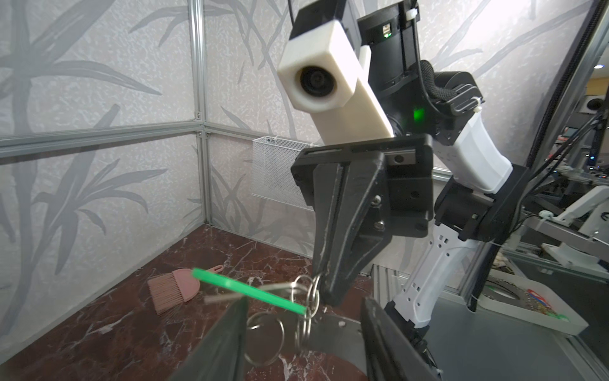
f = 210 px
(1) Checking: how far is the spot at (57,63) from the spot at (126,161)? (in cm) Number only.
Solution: 23.7
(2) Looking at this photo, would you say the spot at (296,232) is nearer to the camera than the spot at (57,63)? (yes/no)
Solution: No
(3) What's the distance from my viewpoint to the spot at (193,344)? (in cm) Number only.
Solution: 48.9
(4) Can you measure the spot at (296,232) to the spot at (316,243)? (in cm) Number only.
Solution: 75.7
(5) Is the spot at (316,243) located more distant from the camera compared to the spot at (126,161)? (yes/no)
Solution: No
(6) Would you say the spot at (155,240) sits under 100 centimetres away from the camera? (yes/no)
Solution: Yes
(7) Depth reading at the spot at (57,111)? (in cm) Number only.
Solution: 45.7
